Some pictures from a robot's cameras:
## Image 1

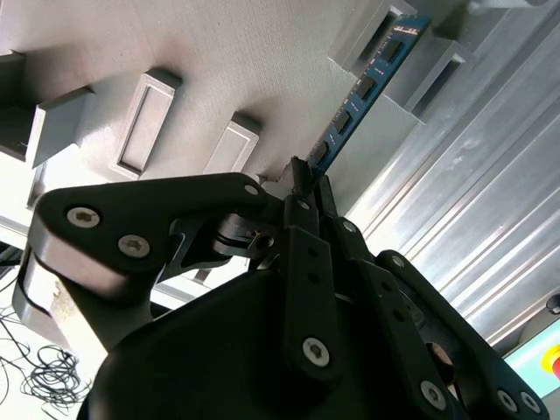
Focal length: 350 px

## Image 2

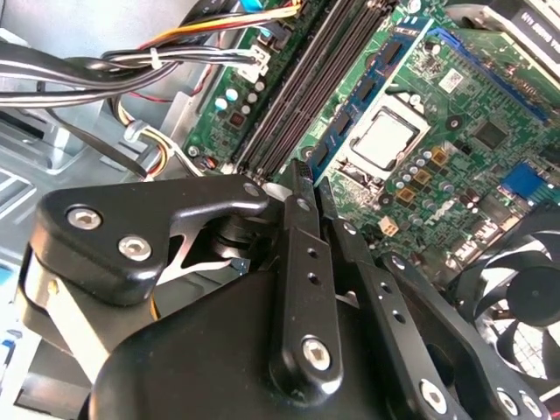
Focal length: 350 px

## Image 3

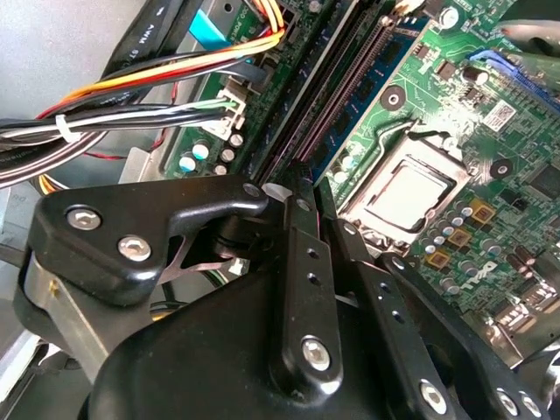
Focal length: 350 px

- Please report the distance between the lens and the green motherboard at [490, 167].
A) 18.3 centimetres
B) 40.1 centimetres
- A
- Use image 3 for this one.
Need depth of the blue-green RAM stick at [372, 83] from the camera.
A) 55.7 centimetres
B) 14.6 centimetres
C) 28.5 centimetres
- B
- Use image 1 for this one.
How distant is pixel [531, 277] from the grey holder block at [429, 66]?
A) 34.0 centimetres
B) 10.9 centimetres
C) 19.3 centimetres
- C
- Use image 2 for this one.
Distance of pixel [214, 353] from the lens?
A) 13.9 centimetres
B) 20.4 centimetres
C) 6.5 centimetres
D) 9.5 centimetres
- C
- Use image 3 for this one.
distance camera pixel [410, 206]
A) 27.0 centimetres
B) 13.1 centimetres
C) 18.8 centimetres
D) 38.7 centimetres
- C
